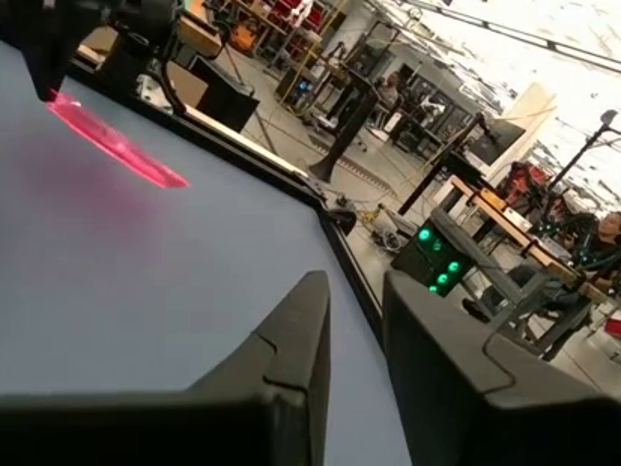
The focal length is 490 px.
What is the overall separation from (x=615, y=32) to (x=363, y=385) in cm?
478.9

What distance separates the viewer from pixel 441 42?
5.170m

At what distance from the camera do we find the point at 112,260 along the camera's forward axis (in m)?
0.406

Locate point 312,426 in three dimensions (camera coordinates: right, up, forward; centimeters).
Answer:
(0.0, -2.8, 7.2)

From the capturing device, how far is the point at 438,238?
3.498 meters

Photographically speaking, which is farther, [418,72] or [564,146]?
[418,72]

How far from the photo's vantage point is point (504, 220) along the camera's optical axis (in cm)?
326.4

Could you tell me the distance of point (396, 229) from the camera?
4155mm

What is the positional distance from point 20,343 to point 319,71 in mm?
5207

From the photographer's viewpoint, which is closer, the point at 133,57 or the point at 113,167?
the point at 113,167

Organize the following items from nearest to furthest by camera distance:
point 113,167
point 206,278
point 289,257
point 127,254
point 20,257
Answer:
point 20,257 < point 127,254 < point 206,278 < point 113,167 < point 289,257

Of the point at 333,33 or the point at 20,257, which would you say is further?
the point at 333,33

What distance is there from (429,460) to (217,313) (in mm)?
373

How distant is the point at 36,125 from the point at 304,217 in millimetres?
436

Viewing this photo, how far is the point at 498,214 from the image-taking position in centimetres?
330.2

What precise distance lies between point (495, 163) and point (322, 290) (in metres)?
4.267

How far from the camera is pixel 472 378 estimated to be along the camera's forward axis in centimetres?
6.3

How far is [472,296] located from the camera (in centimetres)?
354.9

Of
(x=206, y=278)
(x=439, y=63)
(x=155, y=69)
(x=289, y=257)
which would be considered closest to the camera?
(x=206, y=278)

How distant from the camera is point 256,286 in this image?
52.4 cm

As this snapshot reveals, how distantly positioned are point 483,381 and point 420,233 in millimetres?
3600

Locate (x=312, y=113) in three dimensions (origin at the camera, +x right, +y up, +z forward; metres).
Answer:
(0.018, 1.285, 5.199)

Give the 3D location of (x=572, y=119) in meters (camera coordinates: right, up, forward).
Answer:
(2.522, 1.094, 4.636)
